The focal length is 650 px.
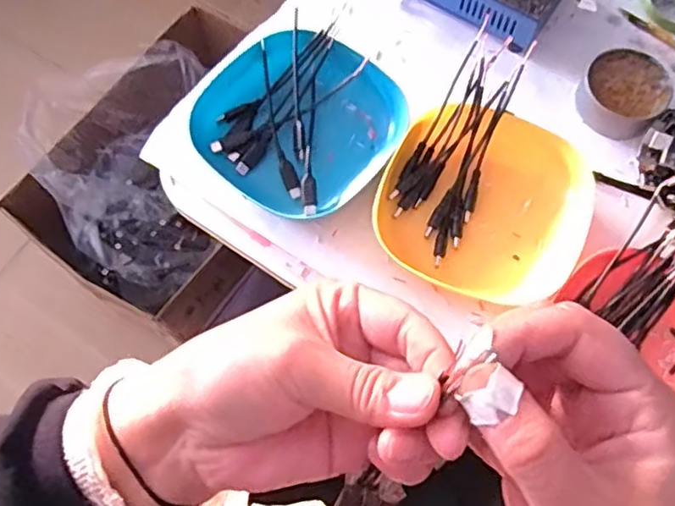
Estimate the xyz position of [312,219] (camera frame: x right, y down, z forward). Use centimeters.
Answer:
(-1.7, -2.4, 46.4)

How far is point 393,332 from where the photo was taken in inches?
9.84

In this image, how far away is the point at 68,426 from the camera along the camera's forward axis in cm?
27.1

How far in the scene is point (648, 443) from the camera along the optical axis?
207 millimetres

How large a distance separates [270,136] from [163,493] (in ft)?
0.954

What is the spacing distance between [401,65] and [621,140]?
180 millimetres

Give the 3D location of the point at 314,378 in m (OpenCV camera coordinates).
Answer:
(-0.008, 0.044, 0.230)

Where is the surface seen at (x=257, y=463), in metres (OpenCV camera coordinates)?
(-0.030, 0.081, 0.250)

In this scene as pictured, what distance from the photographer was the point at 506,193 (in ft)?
1.527

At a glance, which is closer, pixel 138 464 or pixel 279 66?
pixel 138 464

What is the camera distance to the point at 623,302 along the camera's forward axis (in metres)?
0.420

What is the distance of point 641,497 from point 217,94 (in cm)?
39.0

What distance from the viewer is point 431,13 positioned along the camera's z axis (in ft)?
1.746

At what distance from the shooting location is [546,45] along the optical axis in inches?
20.58

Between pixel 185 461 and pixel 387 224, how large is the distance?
0.819 feet

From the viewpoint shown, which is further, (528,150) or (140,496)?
(528,150)

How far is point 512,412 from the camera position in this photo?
20.1cm

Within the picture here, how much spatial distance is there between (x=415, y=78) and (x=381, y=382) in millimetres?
343

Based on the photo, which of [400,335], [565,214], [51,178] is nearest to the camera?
[400,335]

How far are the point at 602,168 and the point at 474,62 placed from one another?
125 mm

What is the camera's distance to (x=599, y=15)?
1.748 ft

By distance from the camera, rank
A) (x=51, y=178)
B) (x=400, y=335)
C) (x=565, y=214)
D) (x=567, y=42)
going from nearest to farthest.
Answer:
(x=400, y=335)
(x=565, y=214)
(x=567, y=42)
(x=51, y=178)

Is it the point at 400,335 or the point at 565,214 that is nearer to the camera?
the point at 400,335
